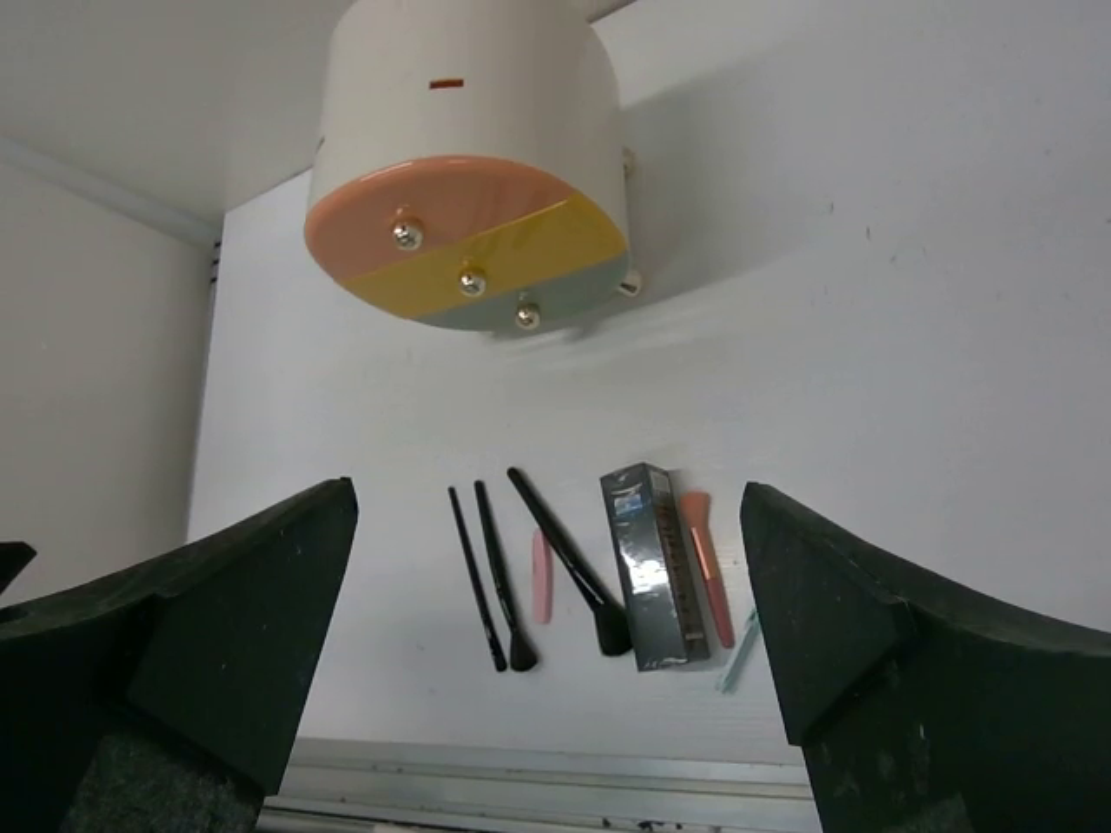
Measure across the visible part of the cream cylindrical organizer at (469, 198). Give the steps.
Real size: about 21.5 cm
Opposite edges: (315, 164), (622, 164)
Size in the image = 622 - 315 = 307 px
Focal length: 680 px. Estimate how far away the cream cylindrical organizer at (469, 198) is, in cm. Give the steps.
Depth = focal length * real size / size in the image = 680 * 21.5 / 307 = 47.6 cm
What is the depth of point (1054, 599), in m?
0.406
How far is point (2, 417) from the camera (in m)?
0.775
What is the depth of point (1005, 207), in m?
0.471
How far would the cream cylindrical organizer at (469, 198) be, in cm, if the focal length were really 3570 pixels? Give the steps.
Depth = focal length * real size / size in the image = 3570 * 21.5 / 307 = 250.0 cm
